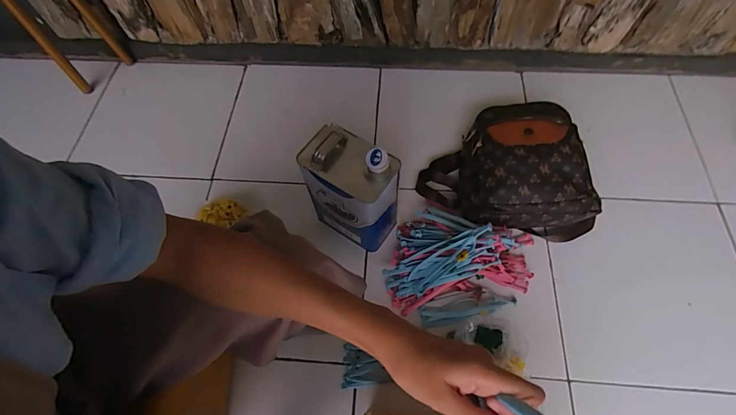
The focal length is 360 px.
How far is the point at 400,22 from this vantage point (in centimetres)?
91.3

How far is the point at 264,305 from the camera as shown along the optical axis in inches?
12.45

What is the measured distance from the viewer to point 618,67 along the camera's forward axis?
0.967 m

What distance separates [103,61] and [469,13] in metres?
1.005

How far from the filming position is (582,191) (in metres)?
0.693

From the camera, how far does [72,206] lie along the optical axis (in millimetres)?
237

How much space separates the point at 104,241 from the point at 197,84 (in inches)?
38.01

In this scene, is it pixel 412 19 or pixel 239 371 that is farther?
pixel 412 19

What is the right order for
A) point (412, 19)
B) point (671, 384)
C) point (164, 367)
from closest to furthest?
1. point (164, 367)
2. point (671, 384)
3. point (412, 19)

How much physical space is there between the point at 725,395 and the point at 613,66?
0.779 m

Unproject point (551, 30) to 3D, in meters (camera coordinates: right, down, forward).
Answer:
(0.464, -0.448, 0.922)

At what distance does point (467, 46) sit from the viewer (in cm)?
96.3

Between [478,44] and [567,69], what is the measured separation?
256 mm

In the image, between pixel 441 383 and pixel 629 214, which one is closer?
pixel 441 383

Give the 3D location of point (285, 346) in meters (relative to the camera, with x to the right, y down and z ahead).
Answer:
(-0.161, 0.271, 0.711)

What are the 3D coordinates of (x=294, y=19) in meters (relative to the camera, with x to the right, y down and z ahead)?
(-0.186, -0.478, 0.926)

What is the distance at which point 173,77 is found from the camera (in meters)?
1.058

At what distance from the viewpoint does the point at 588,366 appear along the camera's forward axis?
682 millimetres

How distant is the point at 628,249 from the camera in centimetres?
78.2

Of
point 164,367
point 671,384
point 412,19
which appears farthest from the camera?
point 412,19

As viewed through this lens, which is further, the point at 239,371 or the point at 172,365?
the point at 239,371

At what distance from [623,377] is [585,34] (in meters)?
0.788

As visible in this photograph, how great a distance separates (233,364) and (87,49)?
0.961 meters
